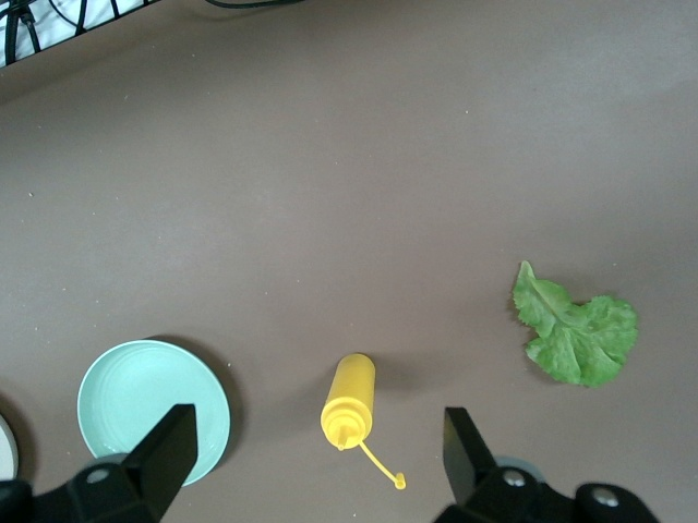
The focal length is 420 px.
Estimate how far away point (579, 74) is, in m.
0.463
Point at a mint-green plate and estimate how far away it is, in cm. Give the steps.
Position in the image: (139, 378)
Endpoints: (82, 384), (229, 430)
Span in the image = sqrt((229 - 82)**2 + (430 - 384)**2) = 154 px
True span ~ 19.6 cm
Distance from the camera = focal length * true span / span in the image = 420 * 19.6 / 154 = 53.5 cm
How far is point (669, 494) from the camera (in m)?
0.509
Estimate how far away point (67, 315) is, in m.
0.546
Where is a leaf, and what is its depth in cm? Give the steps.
Position in the image: (582, 343)
Endpoints: (518, 311), (626, 354)
Span in the image = sqrt((626 - 518)**2 + (354 - 311)**2) = 116 px
True span ~ 13.6 cm
Distance from the camera = focal length * true span / span in the image = 420 * 13.6 / 116 = 49.2 cm
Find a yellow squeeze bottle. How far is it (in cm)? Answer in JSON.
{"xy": [347, 413], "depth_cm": 37.5}
